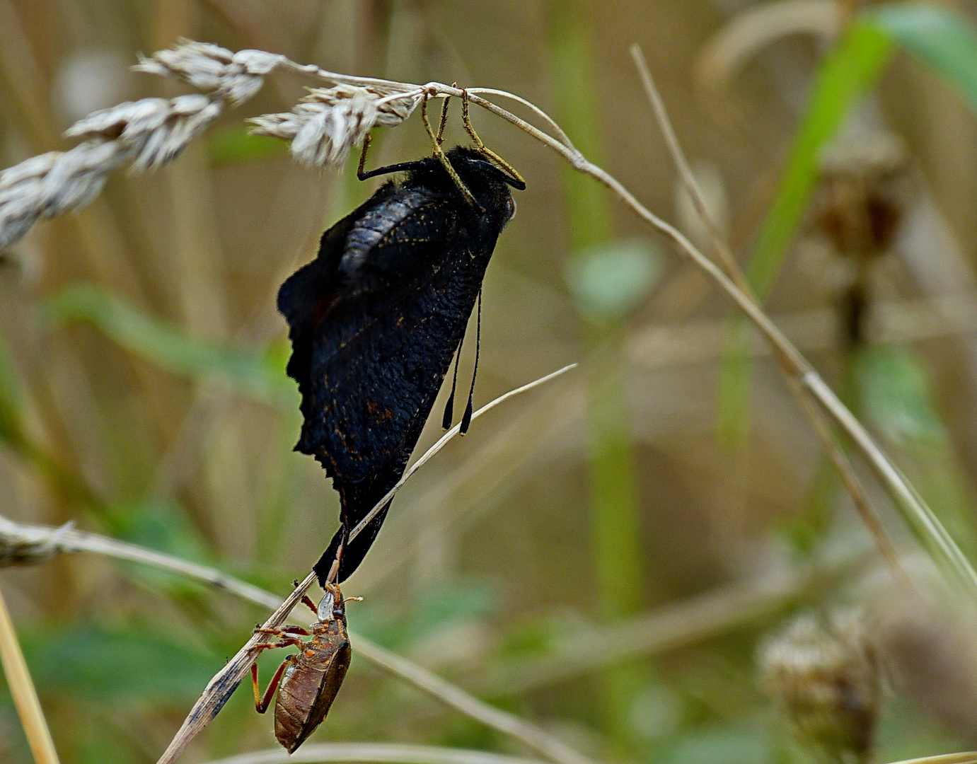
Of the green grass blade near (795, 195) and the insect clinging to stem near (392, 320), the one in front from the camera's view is the insect clinging to stem.
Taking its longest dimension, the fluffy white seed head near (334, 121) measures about 10 mm.
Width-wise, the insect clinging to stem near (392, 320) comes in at 14 mm.
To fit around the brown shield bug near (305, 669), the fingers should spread 7 mm.
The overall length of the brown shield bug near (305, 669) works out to 12 mm.
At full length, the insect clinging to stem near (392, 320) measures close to 33 mm.
